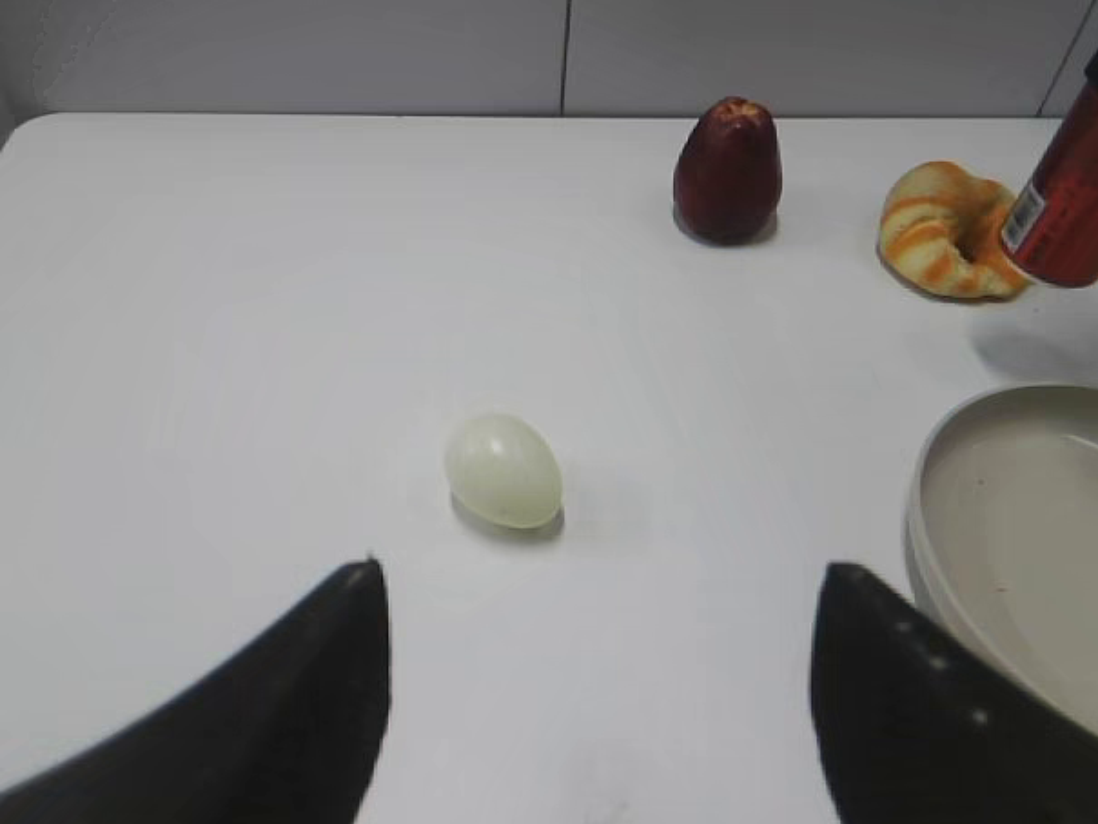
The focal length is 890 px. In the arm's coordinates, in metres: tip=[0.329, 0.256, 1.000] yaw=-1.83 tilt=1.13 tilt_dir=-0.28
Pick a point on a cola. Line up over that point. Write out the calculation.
Cola: pixel (1089, 184)
Spot straight below the gripper: below the picture
Gap right in the picture ≈ 0.226 m
Gap up in the picture ≈ 0.287 m
Picture right, in the arm's axes = (cos(yaw), sin(yaw)) = (cos(-1.83), sin(-1.83)) = (-0.256, -0.967)
Picture up, in the arm's axes = (-sin(yaw), cos(yaw)) = (0.967, -0.256)
Move = gap right × picture right + gap up × picture up = 0.226 × (-0.256, -0.967) + 0.287 × (0.967, -0.256) = (0.220, -0.292) m
New position = tip + move = (0.329, 0.256) + (0.220, -0.292) = (0.549, -0.036) m
Length of the move = √(0.220² + (-0.292)²) = 0.366 m
Lined up before moving (within 0.02 m)? 0.366 ≥ 0.02, so no
